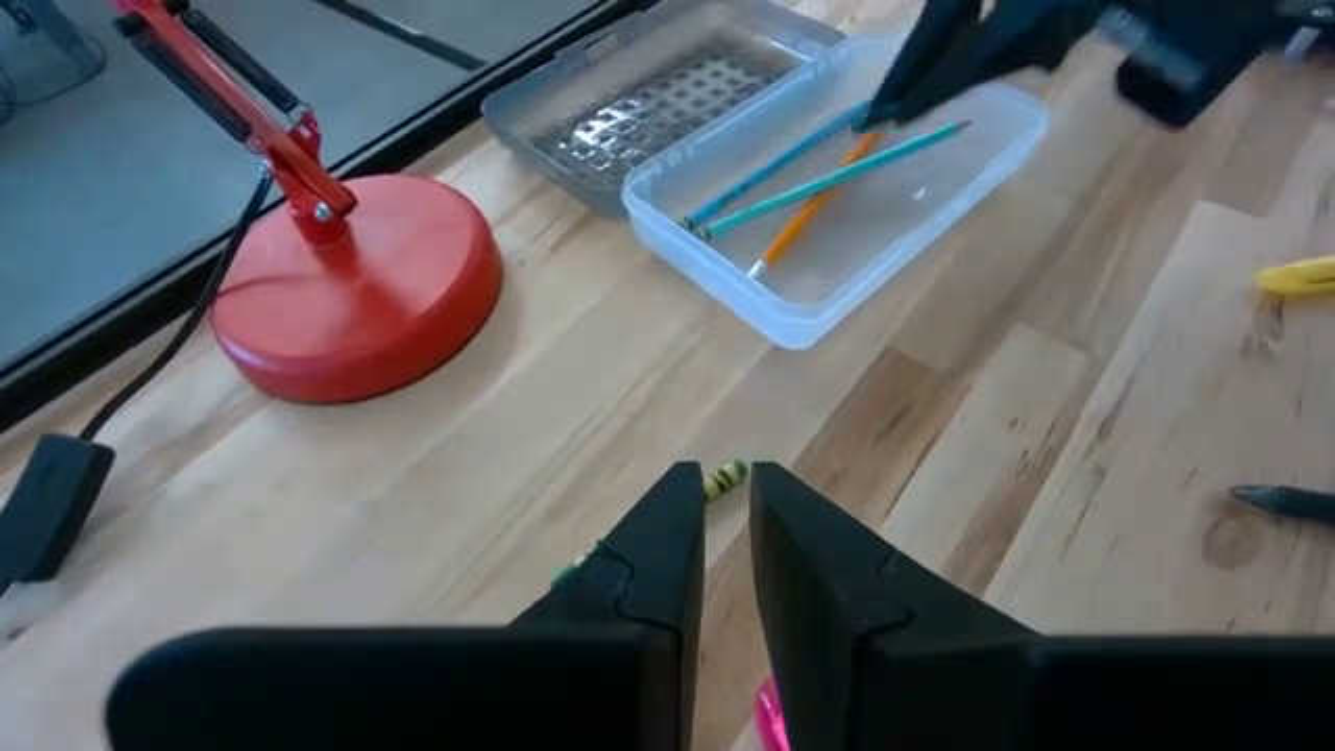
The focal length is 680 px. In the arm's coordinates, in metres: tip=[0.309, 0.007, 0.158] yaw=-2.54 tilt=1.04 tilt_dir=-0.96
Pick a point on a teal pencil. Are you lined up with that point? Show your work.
Teal pencil: pixel (948, 132)
Where the gripper would land, going straight down: (715, 731)
Gap right in the picture ≈ 0.152 m
Gap up in the picture ≈ 0.315 m
Picture right, in the arm's axes = (cos(yaw), sin(yaw)) = (cos(-2.54), sin(-2.54)) = (-0.824, -0.566)
Picture up, in the arm's axes = (-sin(yaw), cos(yaw)) = (0.566, -0.824)
Move = gap right * picture right + gap up * picture up = 0.152 * (-0.824, -0.566) + 0.315 * (0.566, -0.824) = (0.053, -0.346) m
Target = tip + move = (0.309, 0.007) + (0.053, -0.346) = (0.362, -0.339) m
Length of the move = sqrt(0.053^2 + (-0.346)^2) = 0.350 m
Lined up (within 0.02 m)? 0.350 >= 0.02, so no
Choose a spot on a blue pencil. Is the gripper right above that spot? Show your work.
Blue pencil: pixel (706, 211)
Where the gripper would land, going straight down: (715, 731)
Gap right in the picture ≈ 0.005 m
Gap up in the picture ≈ 0.263 m
Picture right, in the arm's axes = (cos(yaw), sin(yaw)) = (cos(-2.54), sin(-2.54)) = (-0.824, -0.566)
Picture up, in the arm's axes = (-sin(yaw), cos(yaw)) = (0.566, -0.824)
Move = gap right * picture right + gap up * picture up = 0.005 * (-0.824, -0.566) + 0.263 * (0.566, -0.824) = (0.145, -0.220) m
Target = tip + move = (0.309, 0.007) + (0.145, -0.220) = (0.454, -0.213) m
Length of the move = sqrt(0.145^2 + (-0.220)^2) = 0.263 m
Lined up (within 0.02 m)? 0.263 >= 0.02, so no
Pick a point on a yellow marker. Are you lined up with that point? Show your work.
Yellow marker: pixel (1304, 278)
Where the gripper would land, going straight down: (715, 731)
Gap right in the picture ≈ 0.300 m
Gap up in the picture ≈ 0.195 m
Picture right, in the arm's axes = (cos(yaw), sin(yaw)) = (cos(-2.54), sin(-2.54)) = (-0.824, -0.566)
Picture up, in the arm's axes = (-sin(yaw), cos(yaw)) = (0.566, -0.824)
Move = gap right * picture right + gap up * picture up = 0.300 * (-0.824, -0.566) + 0.195 * (0.566, -0.824) = (-0.137, -0.330) m
Target = tip + move = (0.309, 0.007) + (-0.137, -0.330) = (0.172, -0.323) m
Length of the move = sqrt((-0.137)^2 + (-0.330)^2) = 0.357 m
Lined up (within 0.02 m)? 0.357 >= 0.02, so no
